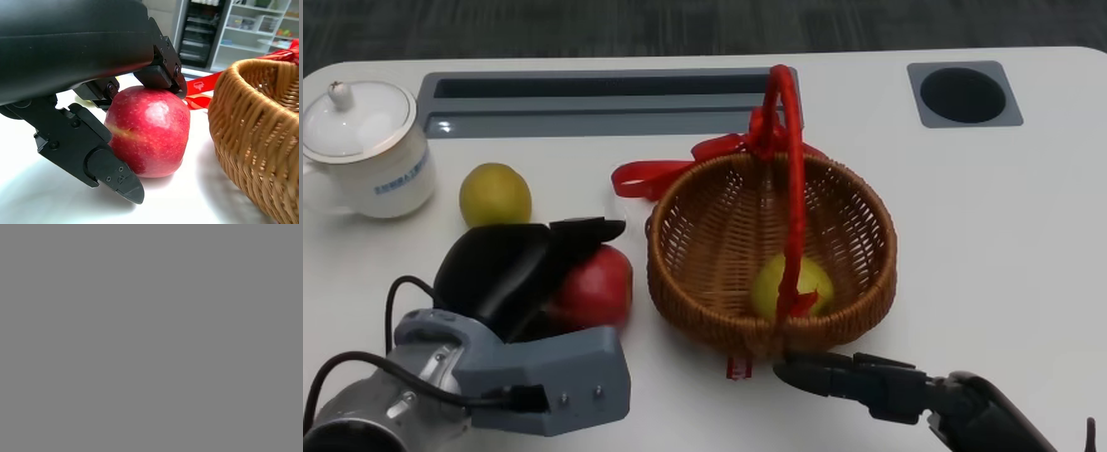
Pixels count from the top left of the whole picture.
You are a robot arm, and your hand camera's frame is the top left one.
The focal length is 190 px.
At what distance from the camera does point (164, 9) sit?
9.373ft

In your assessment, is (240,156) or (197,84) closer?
(240,156)

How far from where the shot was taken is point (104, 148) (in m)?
0.10

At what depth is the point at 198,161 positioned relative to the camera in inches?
7.31

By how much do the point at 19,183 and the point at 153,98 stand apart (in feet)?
0.40

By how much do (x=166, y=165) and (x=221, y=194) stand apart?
61 millimetres

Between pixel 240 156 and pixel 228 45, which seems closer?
pixel 240 156

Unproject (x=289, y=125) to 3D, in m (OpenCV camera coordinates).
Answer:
(0.070, 0.007, 0.094)

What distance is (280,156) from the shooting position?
0.10 metres

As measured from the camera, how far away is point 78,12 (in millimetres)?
61

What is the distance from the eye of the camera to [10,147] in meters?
0.17

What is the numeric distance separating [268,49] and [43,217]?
13.177 feet

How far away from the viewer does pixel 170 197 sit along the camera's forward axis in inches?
5.76

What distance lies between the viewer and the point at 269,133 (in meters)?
0.10

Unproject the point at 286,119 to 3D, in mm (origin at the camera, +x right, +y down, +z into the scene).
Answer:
(70, 4, 95)

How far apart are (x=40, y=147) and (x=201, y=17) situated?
3.54 m

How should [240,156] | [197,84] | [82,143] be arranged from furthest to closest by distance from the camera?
1. [197,84]
2. [240,156]
3. [82,143]

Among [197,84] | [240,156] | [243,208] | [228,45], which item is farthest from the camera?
[228,45]

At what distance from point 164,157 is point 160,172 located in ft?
0.05

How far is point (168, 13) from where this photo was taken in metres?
2.88

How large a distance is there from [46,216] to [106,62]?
11.5 cm

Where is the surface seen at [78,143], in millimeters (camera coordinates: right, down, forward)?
(-35, 15, 89)

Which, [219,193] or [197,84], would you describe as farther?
[197,84]
